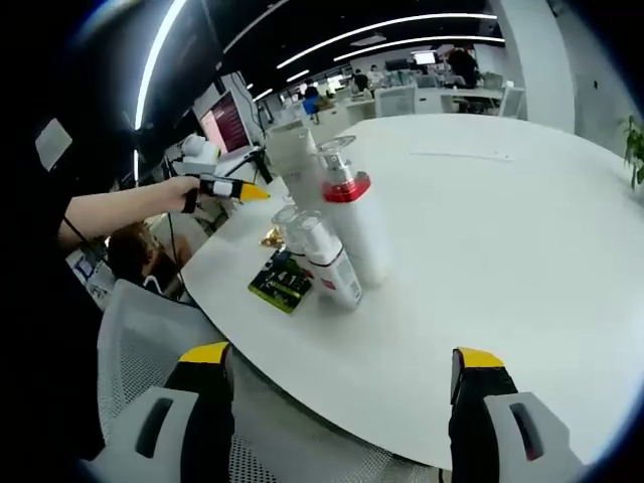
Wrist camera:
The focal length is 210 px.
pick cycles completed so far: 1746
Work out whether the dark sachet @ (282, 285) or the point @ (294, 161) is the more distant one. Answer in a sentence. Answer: Looking at the dark sachet @ (282, 285) and the point @ (294, 161), the one further back is the dark sachet.
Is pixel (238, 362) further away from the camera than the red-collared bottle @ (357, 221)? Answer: yes
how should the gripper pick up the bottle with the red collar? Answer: grip it around the body, keeping it upright
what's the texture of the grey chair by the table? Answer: it has a fine mesh texture with lots of tiny holes.
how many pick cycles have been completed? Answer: 1746 pick cycles
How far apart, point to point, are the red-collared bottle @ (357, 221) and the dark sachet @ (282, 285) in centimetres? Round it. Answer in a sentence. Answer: The 3D distance between the red-collared bottle @ (357, 221) and the dark sachet @ (282, 285) comes to 17 cm.
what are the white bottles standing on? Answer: a white table
